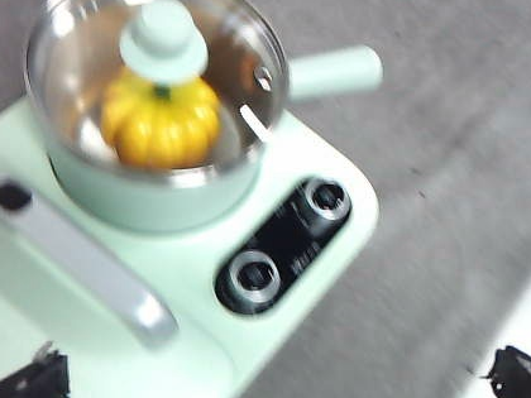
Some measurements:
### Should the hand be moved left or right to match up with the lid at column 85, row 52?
left

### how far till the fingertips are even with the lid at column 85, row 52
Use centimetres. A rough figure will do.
27 centimetres

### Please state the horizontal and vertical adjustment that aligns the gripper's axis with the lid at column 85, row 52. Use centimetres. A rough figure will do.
13 centimetres left / 5 centimetres up

